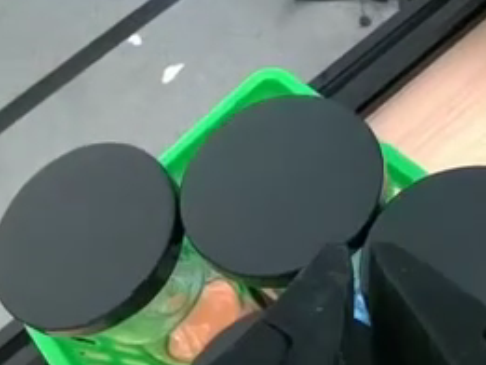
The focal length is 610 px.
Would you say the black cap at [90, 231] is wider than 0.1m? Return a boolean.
false
